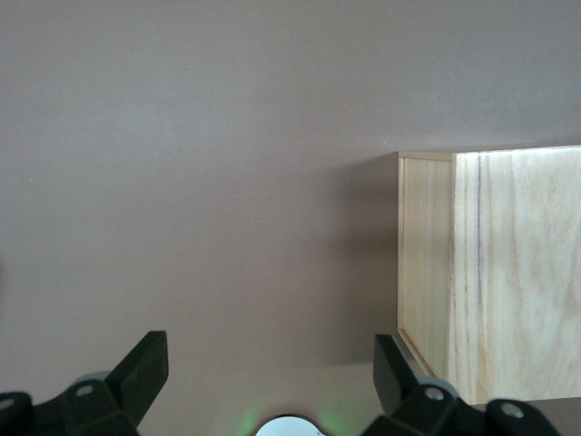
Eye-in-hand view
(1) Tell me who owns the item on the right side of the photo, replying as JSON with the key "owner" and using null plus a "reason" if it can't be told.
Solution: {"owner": null, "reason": "The photo doesn't show who owns it."}
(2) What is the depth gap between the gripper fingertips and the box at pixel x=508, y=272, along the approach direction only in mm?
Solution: 275 mm
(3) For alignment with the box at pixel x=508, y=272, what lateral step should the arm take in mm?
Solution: right: 282 mm
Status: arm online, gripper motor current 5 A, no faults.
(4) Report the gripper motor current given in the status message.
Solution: 5 A
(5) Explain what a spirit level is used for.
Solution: A spirit level is used to check whether a surface is perfectly horizontal or vertical.
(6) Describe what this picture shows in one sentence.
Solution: A pale wooden box-like object sits at the right on a plain greyish surface, with two black gripper fingers and part of a white rounded object at the bottom edge.
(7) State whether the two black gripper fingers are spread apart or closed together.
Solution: The gripper fingers are spread apart.
